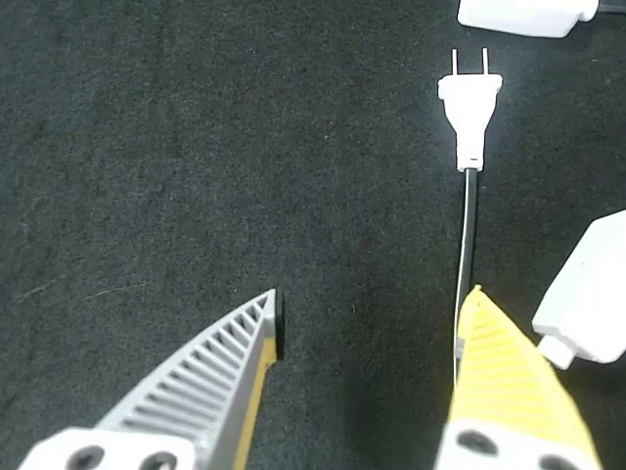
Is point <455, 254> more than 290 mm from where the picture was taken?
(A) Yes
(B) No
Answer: (B) No
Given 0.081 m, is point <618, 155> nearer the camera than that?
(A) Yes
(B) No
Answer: (B) No
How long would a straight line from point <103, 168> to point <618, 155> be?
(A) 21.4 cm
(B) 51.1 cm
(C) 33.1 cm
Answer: (A) 21.4 cm
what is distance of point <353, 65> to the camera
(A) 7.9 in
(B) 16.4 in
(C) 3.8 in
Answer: (A) 7.9 in
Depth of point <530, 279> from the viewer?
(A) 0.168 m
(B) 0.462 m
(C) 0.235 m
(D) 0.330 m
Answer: (A) 0.168 m
